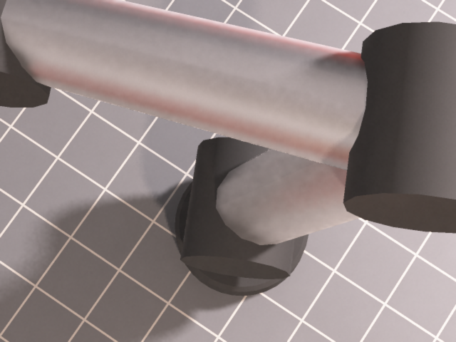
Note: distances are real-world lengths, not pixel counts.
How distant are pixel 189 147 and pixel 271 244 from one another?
0.195 m

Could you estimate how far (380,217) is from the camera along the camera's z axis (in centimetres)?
66.3

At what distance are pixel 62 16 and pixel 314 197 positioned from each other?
0.693 feet

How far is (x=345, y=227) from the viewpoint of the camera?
1.032 meters

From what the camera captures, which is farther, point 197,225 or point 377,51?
point 197,225

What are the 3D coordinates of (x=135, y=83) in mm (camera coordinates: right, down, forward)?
(-60, -58, 717)

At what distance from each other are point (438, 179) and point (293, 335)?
440mm

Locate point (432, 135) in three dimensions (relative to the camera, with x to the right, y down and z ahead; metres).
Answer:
(0.113, -0.019, 0.603)

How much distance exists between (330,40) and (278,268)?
0.282 metres

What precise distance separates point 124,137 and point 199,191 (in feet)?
0.541

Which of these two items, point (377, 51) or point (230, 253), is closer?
point (377, 51)

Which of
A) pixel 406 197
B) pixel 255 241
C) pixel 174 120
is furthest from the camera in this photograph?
pixel 255 241

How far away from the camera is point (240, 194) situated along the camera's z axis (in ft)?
2.774

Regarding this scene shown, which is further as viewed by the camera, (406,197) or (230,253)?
(230,253)

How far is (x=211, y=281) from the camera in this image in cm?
98.6

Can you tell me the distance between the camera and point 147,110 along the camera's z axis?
28.82 inches

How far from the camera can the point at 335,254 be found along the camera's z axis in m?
1.026

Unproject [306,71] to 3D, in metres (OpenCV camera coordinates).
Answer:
(0.047, -0.060, 0.658)

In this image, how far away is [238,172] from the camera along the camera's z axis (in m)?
0.870

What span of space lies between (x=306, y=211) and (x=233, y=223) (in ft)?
0.406

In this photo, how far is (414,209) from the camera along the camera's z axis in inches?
24.83

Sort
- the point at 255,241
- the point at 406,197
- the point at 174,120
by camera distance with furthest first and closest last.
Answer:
the point at 255,241 → the point at 174,120 → the point at 406,197

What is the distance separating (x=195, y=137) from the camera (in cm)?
105.3
